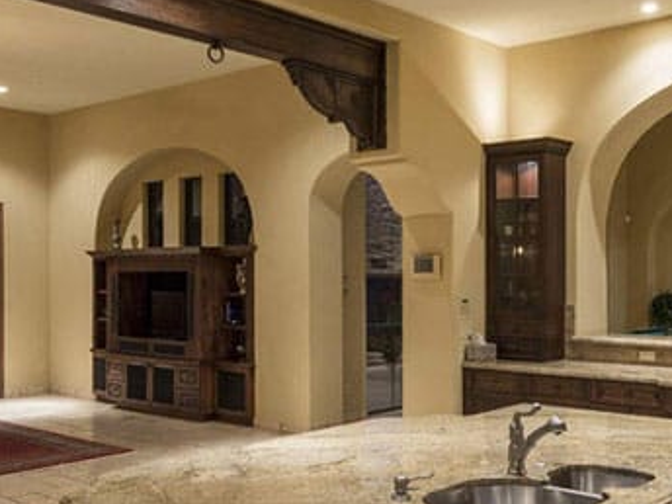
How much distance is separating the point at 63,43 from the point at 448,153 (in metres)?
3.55

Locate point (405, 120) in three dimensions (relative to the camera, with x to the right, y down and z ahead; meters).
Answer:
(0.49, -0.88, 6.19)

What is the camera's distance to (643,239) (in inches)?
440

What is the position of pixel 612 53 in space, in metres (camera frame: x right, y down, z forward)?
(1.98, -1.40, 6.33)

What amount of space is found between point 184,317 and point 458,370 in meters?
4.00

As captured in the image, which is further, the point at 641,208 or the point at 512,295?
the point at 641,208

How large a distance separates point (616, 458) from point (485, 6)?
3.97 m

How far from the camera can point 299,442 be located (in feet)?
10.5

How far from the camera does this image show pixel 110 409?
10090mm

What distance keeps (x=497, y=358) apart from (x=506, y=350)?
93mm

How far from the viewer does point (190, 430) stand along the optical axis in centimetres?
870

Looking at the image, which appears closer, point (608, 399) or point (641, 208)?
point (608, 399)

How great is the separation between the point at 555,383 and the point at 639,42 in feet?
8.10

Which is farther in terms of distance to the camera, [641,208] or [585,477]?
[641,208]

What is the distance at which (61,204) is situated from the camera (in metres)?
11.2

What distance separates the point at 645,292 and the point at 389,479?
9.62 metres

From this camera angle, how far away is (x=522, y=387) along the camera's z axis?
5.98 metres

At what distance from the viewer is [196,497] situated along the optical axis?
242 centimetres

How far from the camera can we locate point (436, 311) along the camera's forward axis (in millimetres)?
6595

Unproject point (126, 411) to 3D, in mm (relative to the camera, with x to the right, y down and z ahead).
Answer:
(-2239, 1749, 9938)

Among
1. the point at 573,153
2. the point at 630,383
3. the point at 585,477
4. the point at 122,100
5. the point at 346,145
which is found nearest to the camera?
the point at 585,477

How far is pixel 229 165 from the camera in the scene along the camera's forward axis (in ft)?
30.2

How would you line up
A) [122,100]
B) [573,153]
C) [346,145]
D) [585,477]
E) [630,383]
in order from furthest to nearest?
[122,100] > [346,145] > [573,153] > [630,383] > [585,477]
